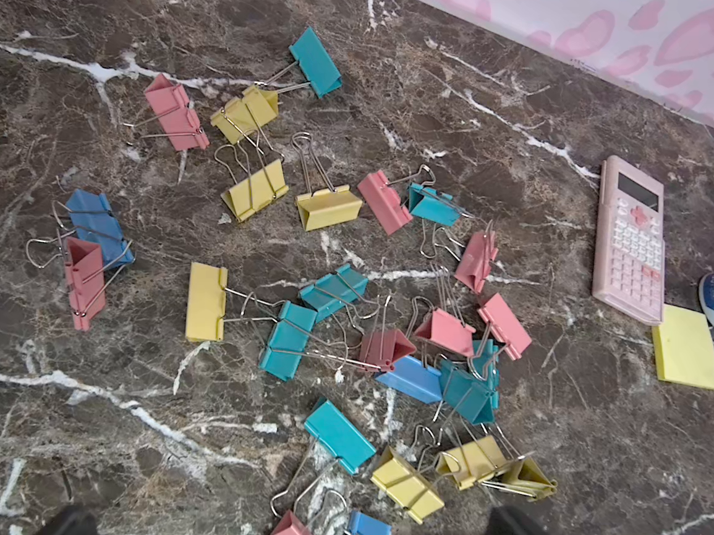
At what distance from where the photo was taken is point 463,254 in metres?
0.408

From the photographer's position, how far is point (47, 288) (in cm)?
24.8

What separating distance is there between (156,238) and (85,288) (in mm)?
68

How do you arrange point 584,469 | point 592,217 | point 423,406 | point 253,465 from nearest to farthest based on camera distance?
point 253,465, point 423,406, point 584,469, point 592,217

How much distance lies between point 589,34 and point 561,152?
0.169 metres

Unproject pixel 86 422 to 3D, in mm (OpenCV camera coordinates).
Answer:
(-173, 93, 238)

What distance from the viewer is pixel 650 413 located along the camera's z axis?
1.503 ft

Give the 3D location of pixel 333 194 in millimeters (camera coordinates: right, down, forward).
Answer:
(-23, -58, 360)

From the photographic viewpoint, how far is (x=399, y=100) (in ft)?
1.413

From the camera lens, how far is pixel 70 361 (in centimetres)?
24.3

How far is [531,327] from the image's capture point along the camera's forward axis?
423 mm

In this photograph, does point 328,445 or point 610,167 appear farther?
point 610,167

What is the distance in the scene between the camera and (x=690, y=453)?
467 millimetres

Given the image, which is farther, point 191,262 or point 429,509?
point 429,509

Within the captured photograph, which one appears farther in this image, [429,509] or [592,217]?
[592,217]

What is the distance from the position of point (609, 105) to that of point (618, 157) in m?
0.067

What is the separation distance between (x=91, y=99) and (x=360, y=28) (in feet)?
0.872

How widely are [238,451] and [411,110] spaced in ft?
1.104

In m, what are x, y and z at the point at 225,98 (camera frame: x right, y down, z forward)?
(-0.114, -0.134, 0.347)

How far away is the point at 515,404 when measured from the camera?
1.281ft

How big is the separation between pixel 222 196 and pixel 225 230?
0.083 ft

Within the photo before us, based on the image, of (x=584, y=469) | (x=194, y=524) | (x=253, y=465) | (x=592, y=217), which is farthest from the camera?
(x=592, y=217)

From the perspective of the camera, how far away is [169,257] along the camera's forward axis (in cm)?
29.0
